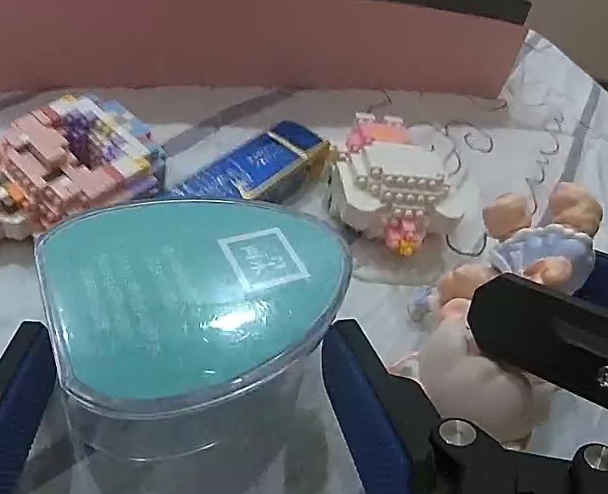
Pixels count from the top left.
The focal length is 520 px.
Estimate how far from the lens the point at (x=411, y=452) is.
7.9 cm.
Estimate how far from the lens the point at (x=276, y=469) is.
11.4 cm.
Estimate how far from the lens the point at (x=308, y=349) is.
10.3 cm.
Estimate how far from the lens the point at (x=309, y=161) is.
17.2 cm.
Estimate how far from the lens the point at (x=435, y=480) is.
7.6 cm.
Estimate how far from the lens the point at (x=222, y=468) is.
11.1 cm.
